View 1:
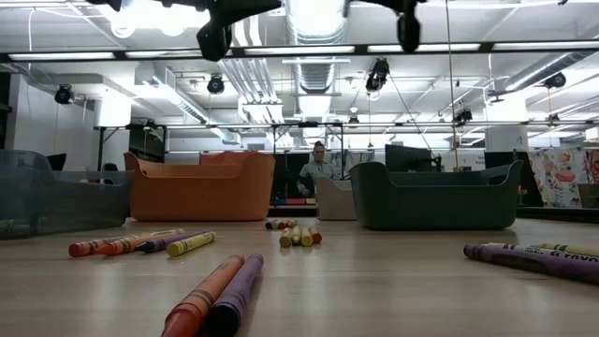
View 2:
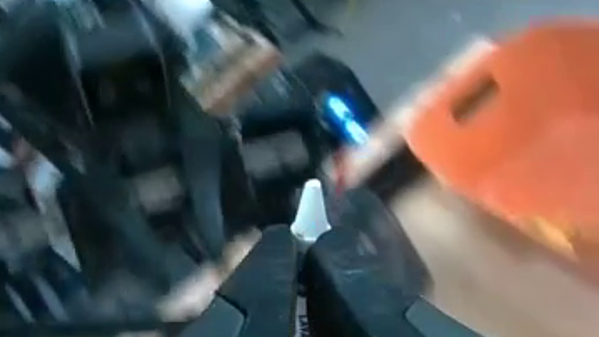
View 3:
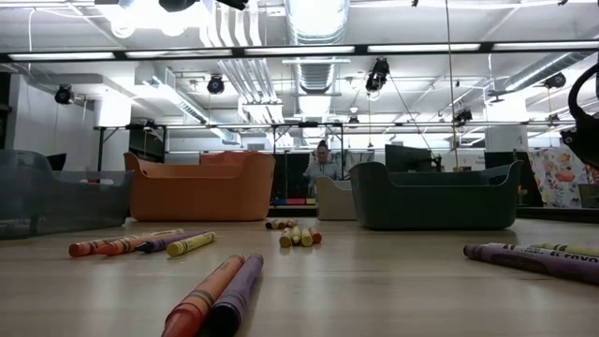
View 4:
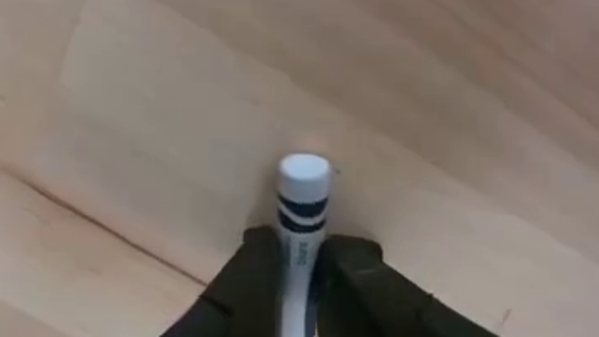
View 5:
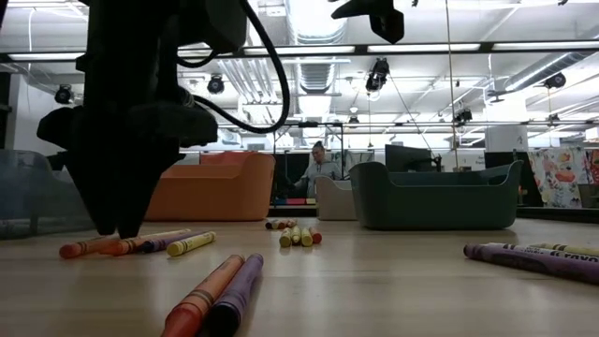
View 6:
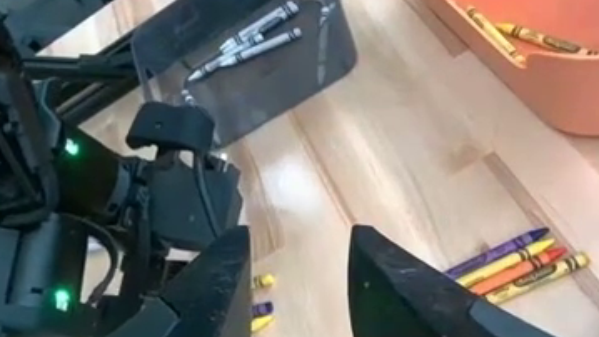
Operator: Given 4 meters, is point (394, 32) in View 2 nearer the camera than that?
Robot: yes
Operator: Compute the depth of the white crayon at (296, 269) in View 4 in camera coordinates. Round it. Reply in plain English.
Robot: The depth is 0.11 meters.
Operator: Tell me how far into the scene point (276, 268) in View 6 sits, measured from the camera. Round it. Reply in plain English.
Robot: It's about 0.44 meters away.
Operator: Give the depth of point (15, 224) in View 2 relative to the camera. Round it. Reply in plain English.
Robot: About 0.26 meters from the camera.
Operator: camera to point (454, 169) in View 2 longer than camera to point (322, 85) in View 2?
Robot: no
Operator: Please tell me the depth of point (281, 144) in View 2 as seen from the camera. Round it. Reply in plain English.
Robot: Point (281, 144) in View 2 sits about 0.29 meters away.
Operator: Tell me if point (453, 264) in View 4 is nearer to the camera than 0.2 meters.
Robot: yes
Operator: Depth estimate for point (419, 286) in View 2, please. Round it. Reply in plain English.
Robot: Depth: 0.54 meters.
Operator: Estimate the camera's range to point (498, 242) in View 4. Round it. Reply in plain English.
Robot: I'd estimate 0.10 meters.
